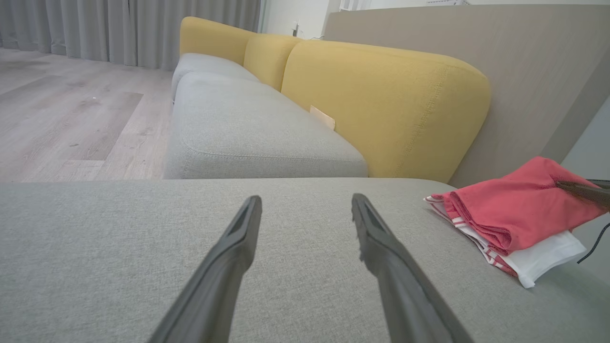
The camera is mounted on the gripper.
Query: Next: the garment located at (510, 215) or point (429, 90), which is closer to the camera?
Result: the garment located at (510, 215)
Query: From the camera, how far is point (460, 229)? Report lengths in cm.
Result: around 36.1 cm
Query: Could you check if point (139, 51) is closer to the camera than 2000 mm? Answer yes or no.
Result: no
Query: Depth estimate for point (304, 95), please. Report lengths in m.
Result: around 1.227 m
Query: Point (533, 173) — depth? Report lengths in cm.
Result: around 35.5 cm
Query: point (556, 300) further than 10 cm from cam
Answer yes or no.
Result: yes
